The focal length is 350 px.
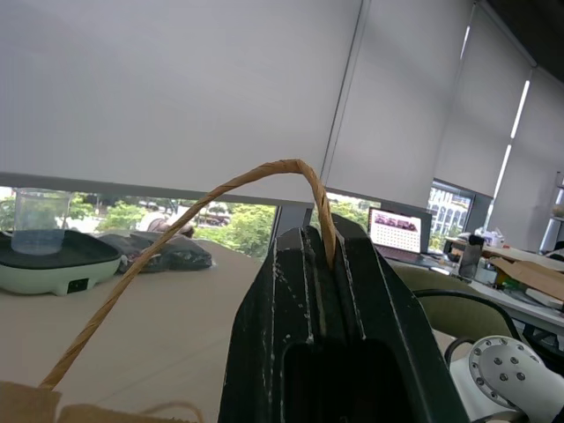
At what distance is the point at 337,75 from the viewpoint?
1.375m

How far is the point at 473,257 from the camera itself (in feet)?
4.443

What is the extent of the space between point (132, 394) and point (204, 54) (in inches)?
33.25

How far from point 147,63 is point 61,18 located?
7.39 inches

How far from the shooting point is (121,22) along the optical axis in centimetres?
74.5

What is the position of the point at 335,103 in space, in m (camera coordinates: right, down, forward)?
(0.220, -0.432, 1.406)

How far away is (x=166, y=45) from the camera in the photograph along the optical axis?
838mm

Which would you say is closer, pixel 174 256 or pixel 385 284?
pixel 385 284

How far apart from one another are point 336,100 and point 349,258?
1.426m

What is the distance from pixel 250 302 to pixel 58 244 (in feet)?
1.941

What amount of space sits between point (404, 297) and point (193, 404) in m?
0.330

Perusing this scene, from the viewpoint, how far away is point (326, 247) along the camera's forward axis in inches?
3.00

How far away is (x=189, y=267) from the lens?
68.6 centimetres

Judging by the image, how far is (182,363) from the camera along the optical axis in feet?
1.264

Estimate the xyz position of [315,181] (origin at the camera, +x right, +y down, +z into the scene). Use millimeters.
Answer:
(8, -7, 87)

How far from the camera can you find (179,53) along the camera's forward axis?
869 mm

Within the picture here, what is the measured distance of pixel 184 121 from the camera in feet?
3.031

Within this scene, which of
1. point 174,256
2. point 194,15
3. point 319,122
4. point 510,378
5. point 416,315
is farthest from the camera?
point 319,122

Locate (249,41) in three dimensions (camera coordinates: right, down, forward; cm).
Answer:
(-9.1, -49.9, 102.8)

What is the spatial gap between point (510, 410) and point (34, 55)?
0.850 meters

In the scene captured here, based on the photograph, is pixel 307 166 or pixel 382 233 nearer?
pixel 307 166

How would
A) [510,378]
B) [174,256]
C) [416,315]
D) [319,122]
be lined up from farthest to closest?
[319,122] → [174,256] → [510,378] → [416,315]

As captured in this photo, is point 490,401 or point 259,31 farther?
point 259,31
